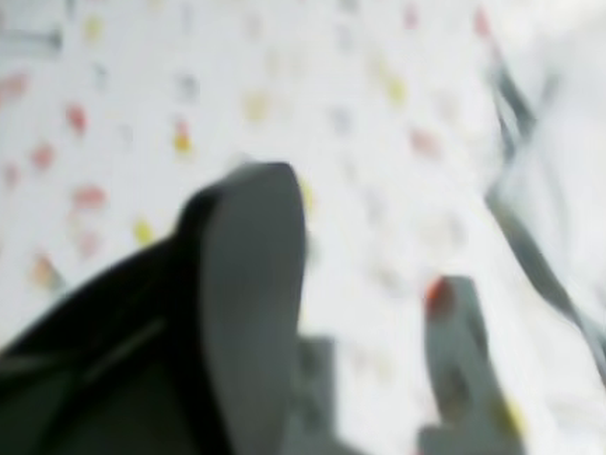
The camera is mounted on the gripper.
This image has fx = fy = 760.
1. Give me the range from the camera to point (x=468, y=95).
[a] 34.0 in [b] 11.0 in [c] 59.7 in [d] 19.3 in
[b]
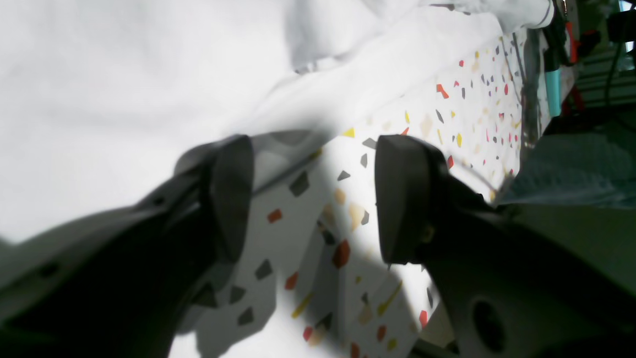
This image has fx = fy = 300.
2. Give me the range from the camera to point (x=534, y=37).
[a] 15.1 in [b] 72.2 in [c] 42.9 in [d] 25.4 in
[a]
